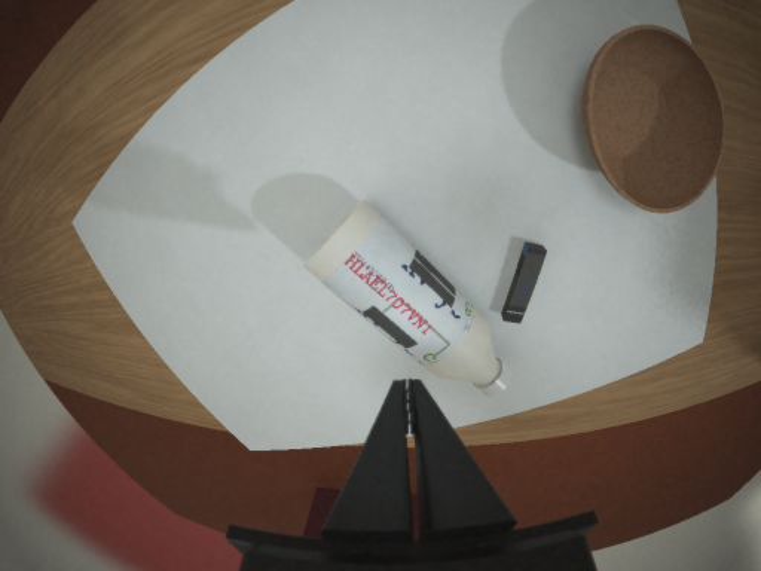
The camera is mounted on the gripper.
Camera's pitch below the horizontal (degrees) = 59 degrees
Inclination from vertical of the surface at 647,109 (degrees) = 90 degrees
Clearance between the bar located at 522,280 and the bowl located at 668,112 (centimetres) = 6.6 cm
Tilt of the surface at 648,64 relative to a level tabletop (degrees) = 44 degrees
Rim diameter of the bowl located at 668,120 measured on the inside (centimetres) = 11.3 cm
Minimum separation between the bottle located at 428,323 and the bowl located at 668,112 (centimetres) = 12.3 cm
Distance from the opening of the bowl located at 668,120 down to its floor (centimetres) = 3.9 cm
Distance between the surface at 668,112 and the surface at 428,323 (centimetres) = 23.6 cm
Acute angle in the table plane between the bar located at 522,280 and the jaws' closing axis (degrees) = 84 degrees
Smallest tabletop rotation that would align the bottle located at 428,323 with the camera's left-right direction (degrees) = 44 degrees
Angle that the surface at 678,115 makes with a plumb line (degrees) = 46 degrees
